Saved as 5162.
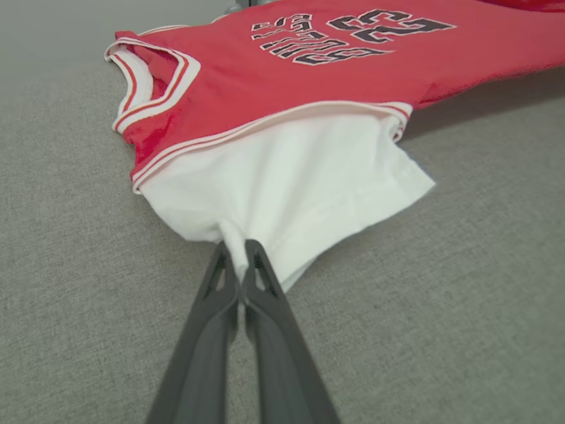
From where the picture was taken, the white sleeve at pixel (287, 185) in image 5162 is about 162 millimeters away.
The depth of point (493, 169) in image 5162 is 217 millimeters.
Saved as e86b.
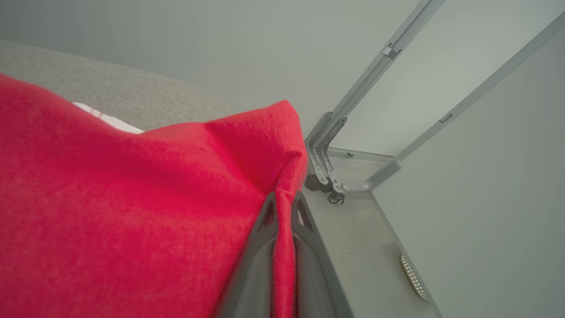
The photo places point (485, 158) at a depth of 681 millimeters.
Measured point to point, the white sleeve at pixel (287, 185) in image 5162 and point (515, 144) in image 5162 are 173 millimeters apart.
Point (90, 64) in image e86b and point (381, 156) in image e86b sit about 1217 millimeters from each other.
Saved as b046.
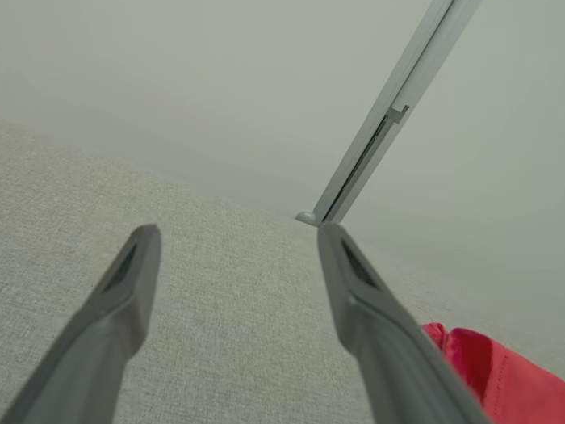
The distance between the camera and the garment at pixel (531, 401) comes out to 254 millimeters.
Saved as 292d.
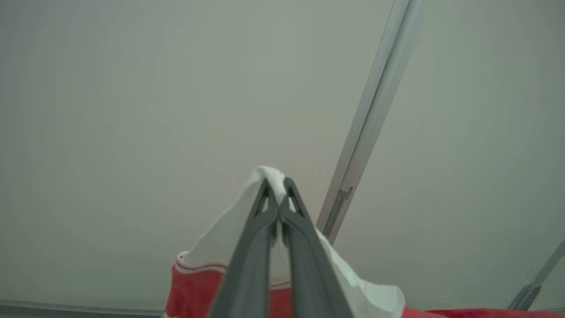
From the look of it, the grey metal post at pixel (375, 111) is 470 millimeters from the camera.
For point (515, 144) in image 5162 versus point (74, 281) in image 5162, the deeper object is point (515, 144) in image 5162.
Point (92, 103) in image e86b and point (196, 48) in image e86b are 394 millimeters apart.
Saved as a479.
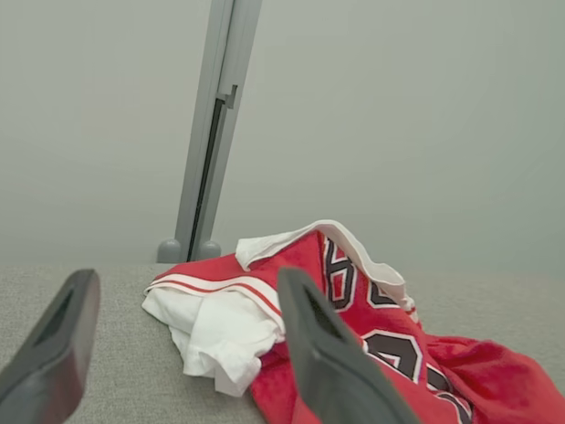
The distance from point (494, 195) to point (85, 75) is 803 millimeters.
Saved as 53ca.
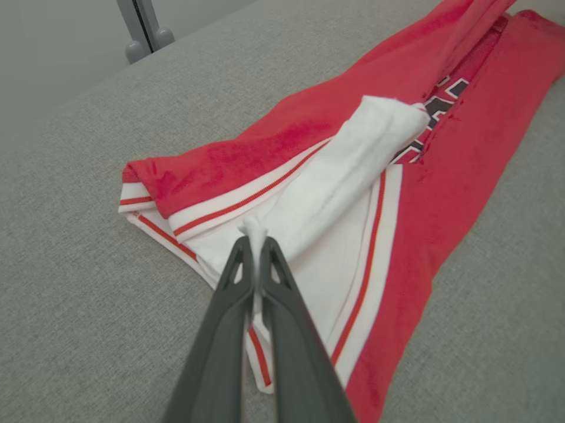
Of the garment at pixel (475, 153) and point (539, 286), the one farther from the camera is the garment at pixel (475, 153).
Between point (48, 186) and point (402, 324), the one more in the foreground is point (402, 324).
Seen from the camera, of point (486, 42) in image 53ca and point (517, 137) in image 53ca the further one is point (486, 42) in image 53ca.
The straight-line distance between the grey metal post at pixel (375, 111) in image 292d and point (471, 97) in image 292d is 260 millimeters.
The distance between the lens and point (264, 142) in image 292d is 445 millimeters.
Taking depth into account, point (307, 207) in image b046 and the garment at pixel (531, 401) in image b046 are 592 millimeters apart.
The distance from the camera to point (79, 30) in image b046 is 629 millimeters.
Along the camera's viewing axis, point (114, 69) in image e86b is 253 millimeters out.
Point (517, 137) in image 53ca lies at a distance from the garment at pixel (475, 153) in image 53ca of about 45 millimeters.
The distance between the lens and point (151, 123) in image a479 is 664 millimeters.
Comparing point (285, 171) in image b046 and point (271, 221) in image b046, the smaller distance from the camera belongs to point (271, 221) in image b046.
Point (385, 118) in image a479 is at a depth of 817 millimeters.
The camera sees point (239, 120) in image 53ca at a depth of 244 millimeters.
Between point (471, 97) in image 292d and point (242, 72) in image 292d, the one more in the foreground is point (242, 72) in image 292d.
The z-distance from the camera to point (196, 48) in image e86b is 532 millimeters.
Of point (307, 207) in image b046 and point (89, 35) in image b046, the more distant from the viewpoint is point (307, 207) in image b046.
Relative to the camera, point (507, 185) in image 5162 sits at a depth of 211 millimeters.
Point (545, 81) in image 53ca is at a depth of 266 millimeters.
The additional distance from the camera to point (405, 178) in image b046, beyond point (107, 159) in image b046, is 388 millimeters.
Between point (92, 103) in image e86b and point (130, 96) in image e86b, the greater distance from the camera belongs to point (130, 96) in image e86b.
